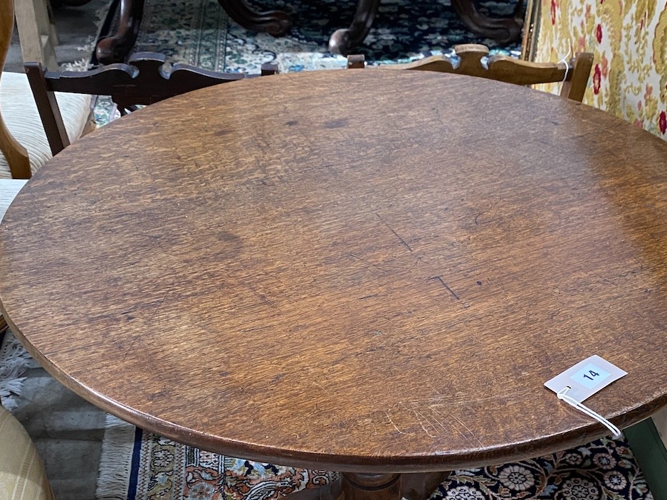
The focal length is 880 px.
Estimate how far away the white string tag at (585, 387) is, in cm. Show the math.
Opposite edges: (545, 382), (621, 436)
True size: about 8.0 cm
Apparent size = sqrt((621 - 545)^2 + (436 - 382)^2) = 93 px
Depth = focal length * true size / apparent size = 880 * 8.0 / 93 = 75.7 cm
